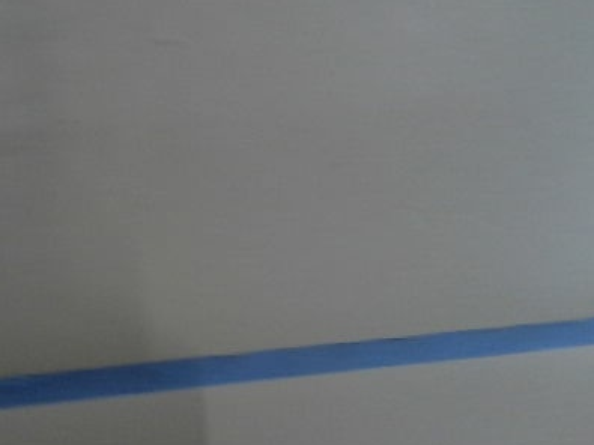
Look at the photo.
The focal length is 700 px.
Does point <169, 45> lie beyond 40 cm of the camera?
no

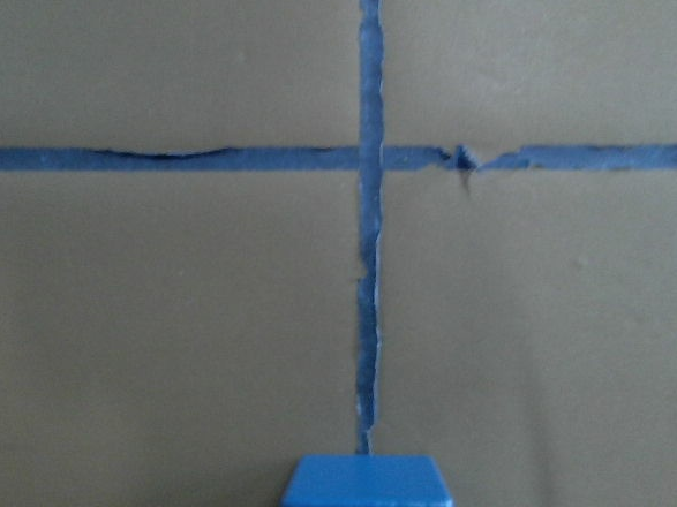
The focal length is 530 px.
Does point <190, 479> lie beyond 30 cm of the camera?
no

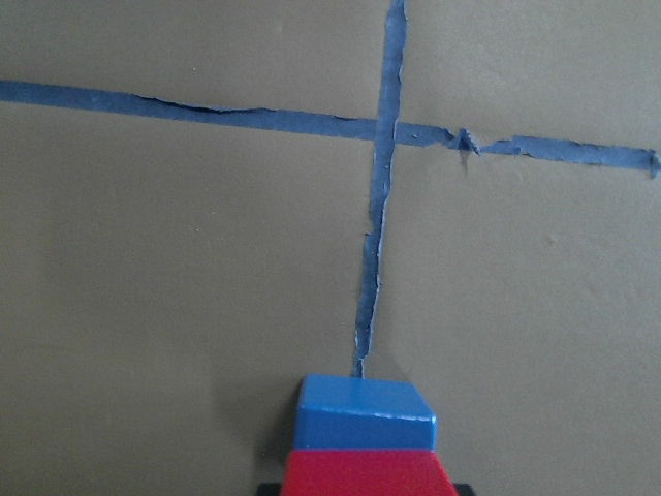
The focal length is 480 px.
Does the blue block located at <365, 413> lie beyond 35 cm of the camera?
no

